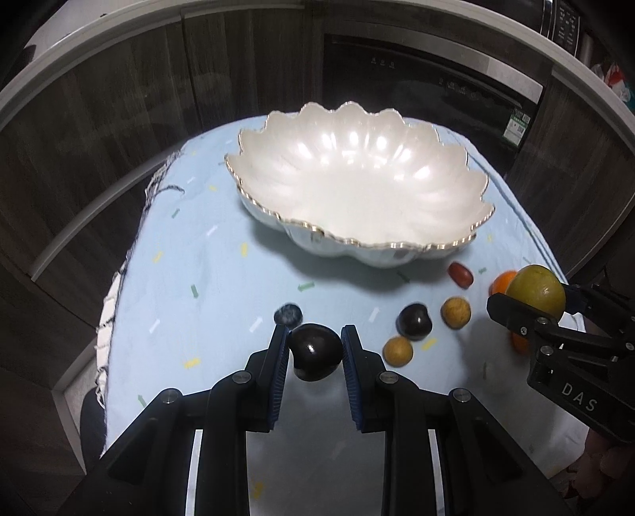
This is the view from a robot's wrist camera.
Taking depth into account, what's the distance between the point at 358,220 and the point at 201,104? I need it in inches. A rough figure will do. 20
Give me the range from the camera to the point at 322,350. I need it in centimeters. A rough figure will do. 11
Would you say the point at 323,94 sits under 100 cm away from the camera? yes
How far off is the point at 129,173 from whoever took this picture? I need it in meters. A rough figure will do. 0.41
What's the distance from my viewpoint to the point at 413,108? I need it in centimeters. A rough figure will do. 48
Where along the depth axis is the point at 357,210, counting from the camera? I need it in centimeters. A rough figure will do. 26
